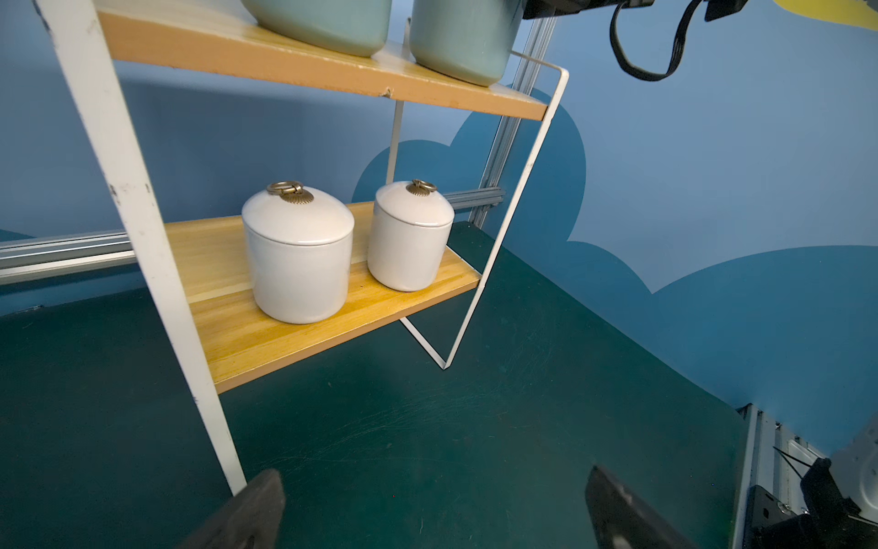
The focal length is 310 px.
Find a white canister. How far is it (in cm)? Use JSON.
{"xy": [297, 222], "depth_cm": 19.9}
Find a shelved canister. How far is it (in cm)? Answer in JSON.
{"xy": [343, 25], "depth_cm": 14.5}
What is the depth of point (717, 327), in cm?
60.6
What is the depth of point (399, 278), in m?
0.291
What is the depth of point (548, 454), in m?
0.404
